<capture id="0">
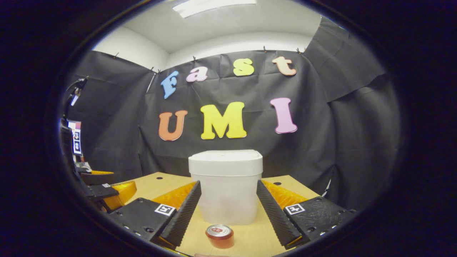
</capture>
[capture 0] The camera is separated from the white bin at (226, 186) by 27.0 centimetres.
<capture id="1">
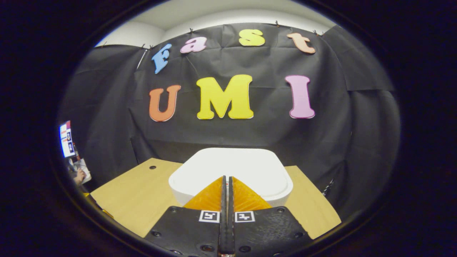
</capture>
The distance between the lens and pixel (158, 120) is 74.9 centimetres.
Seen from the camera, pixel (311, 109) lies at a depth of 53.3 centimetres.
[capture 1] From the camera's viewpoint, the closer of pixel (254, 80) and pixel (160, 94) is pixel (254, 80).
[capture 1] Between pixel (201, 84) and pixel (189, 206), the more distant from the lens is pixel (201, 84).
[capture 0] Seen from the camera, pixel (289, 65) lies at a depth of 78.9 centimetres.
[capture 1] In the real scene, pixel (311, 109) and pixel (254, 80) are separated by 40.2 centimetres, point to point.
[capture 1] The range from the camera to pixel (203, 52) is 62.9 centimetres.
